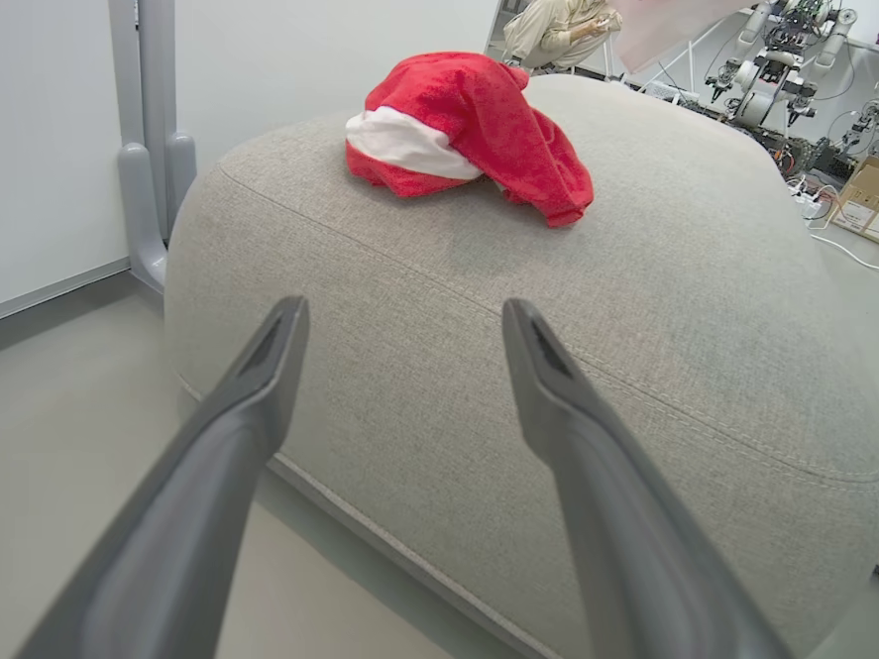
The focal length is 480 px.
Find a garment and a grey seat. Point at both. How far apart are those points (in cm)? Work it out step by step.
Garment: pixel (450, 127), depth ≈ 33.1 cm
Grey seat: pixel (679, 288), depth ≈ 32.5 cm
Offset across the image ≈ 19.1 cm
Depth offset = 33.1 − 32.5 = 0.6 cm
Total distance = √(offset across the image² + depth offset²) = √(19.1² + 0.6²) = 19.1 cm
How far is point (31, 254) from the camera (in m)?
0.585
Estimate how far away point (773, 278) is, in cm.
36.2
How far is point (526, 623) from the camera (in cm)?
35.2
